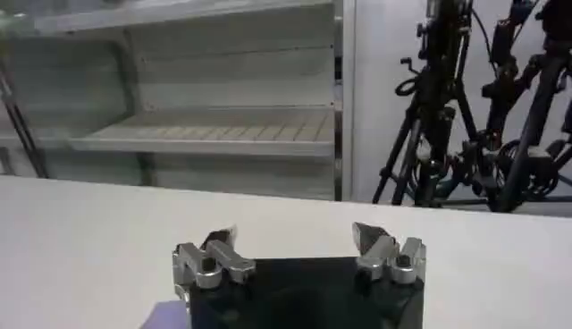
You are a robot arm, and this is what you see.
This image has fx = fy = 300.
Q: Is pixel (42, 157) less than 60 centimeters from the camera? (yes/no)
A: No.
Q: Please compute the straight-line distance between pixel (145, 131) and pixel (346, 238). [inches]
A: Best guess: 36.3 inches.
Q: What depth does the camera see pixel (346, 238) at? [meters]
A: Roughly 0.325 meters from the viewpoint.
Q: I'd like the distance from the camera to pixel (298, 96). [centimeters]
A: The camera is 111.5 centimeters from pixel (298, 96).
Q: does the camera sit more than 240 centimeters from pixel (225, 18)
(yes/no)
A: No.
